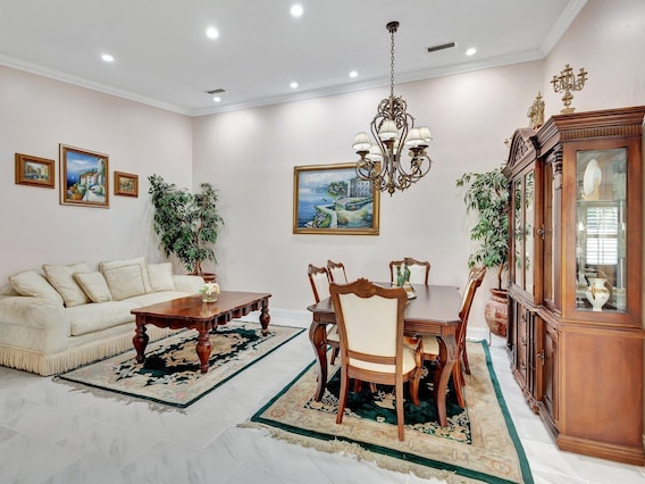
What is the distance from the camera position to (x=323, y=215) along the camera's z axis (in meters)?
5.35

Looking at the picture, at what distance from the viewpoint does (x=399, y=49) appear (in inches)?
161

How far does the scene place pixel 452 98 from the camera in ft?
15.4

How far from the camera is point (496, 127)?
178 inches

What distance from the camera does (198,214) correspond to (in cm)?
575

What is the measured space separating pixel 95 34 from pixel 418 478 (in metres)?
4.73

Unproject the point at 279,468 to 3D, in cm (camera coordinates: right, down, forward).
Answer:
(-24, 128, 204)

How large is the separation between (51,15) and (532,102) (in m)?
5.14

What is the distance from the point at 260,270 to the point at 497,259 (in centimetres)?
340

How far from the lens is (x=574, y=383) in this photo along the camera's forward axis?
227cm

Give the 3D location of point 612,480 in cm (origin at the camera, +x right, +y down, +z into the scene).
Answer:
(158, 130, 202)

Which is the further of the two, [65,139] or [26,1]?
[65,139]

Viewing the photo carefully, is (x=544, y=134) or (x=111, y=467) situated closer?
(x=111, y=467)

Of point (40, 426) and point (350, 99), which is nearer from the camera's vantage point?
point (40, 426)

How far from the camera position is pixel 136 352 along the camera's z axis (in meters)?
3.62

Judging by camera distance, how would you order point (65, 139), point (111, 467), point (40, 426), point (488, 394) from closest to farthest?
point (111, 467)
point (40, 426)
point (488, 394)
point (65, 139)

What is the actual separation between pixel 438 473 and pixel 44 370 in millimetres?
3418

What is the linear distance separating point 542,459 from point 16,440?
3267 millimetres

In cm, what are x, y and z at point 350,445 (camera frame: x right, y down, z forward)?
(17, 126, 225)

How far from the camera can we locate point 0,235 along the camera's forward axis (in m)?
3.80

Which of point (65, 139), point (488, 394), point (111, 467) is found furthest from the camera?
point (65, 139)

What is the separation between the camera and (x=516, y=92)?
4.43 meters

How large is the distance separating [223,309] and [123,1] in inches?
116
